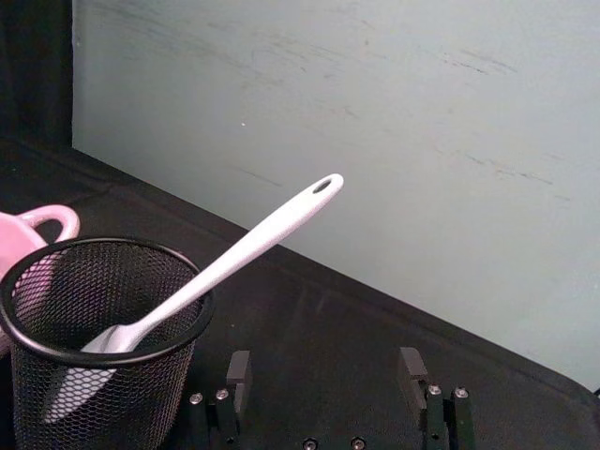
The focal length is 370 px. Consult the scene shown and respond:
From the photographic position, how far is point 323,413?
0.278 meters

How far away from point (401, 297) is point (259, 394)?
1.811ft

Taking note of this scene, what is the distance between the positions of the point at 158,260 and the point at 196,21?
62.3cm

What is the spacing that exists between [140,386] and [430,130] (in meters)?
0.601

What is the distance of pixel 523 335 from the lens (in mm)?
722

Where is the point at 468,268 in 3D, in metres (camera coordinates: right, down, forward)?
(0.322, 0.082, 0.703)

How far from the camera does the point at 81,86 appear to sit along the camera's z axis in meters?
0.803

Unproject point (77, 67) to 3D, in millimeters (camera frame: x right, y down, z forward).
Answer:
(-478, -339, 786)

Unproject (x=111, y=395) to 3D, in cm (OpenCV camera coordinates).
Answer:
(-8.1, 7.3, 15.7)

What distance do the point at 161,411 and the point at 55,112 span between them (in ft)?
2.673

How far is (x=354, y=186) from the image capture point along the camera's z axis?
708 millimetres

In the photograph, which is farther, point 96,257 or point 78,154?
point 78,154

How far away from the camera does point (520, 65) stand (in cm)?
55.9

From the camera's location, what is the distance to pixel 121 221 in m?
0.395

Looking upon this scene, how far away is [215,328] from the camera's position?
0.317 meters

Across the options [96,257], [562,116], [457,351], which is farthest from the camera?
[562,116]

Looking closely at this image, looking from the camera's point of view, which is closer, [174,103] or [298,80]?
[298,80]

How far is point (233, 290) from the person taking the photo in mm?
360

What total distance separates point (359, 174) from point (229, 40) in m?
0.345

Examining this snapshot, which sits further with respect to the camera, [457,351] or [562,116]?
[562,116]

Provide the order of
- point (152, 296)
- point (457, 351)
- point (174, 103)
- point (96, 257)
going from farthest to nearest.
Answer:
point (174, 103) > point (457, 351) > point (152, 296) > point (96, 257)

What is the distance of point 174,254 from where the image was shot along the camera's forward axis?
213 millimetres

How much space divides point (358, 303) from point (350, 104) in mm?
396
